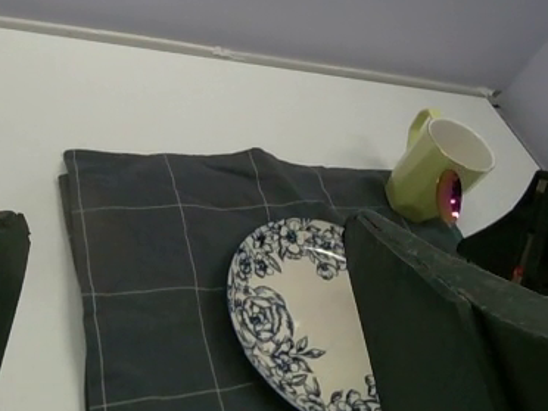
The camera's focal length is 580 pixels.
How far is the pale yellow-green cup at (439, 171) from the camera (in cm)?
66.1
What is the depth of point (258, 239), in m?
0.560
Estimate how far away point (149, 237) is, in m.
0.525
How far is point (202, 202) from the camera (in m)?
0.575
